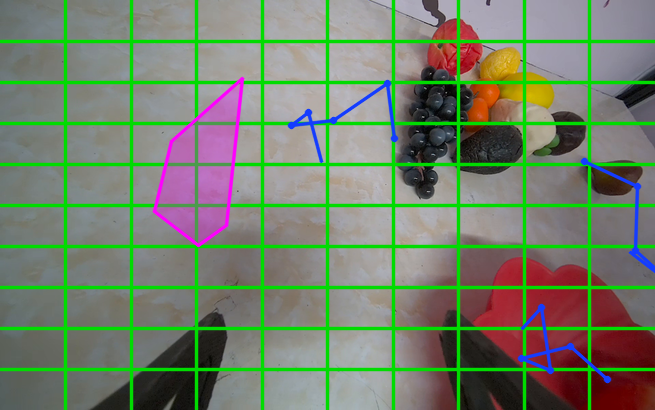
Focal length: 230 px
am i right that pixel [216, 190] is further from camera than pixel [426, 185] No
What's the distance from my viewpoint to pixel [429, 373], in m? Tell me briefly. I'd estimate 0.195 m.
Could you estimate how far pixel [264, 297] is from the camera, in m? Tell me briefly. Close to 0.183 m.
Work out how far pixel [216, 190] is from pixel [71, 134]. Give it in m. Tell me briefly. Straight line: 0.122 m.
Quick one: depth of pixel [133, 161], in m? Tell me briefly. About 0.194 m.
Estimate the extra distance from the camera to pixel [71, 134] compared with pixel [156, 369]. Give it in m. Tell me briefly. Roughly 0.124 m farther from the camera.
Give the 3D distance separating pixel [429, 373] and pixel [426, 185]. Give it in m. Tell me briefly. Around 0.166 m, point to point.
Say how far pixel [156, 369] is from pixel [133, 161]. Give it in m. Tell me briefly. Approximately 0.190 m.
